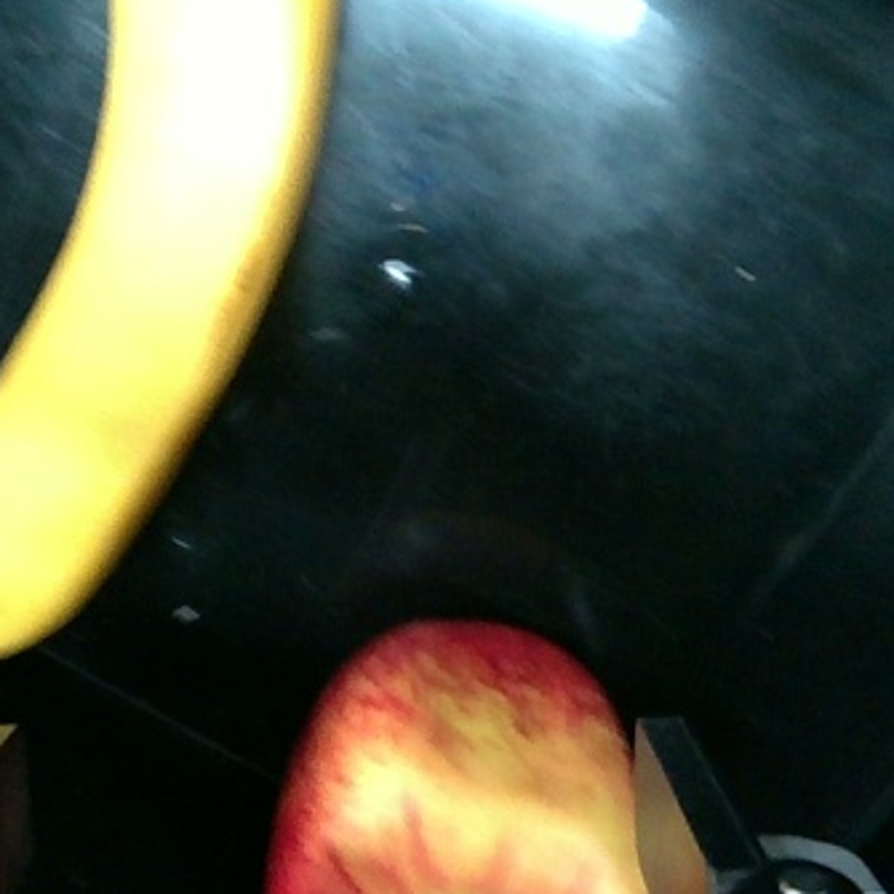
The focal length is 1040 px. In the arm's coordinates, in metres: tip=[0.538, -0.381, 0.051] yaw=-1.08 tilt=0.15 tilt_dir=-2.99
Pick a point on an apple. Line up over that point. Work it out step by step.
Apple: pixel (452, 839)
Spot straight below the gripper: (350, 678)
Error right in the image ≈ 0.018 m
Error up in the image ≈ -0.012 m
Image right, in the arm's axes = (cos(yaw), sin(yaw)) = (cos(-1.08), sin(-1.08)) = (0.471, -0.882)
Image up, in the arm's axes = (-sin(yaw), cos(yaw)) = (0.882, 0.471)
Move = error right × image right + error up × image up = 0.018 × (0.471, -0.882) + (-0.012) × (0.882, 0.471) = (-0.002, -0.022) m
Goal = tip + move = (0.538, -0.381) + (-0.002, -0.022) = (0.536, -0.403) m
Distance to move = √((-0.002)² + (-0.022)²) = 0.022 m
Already lined up (within 0.02 m)? 0.022 ≥ 0.02, so no
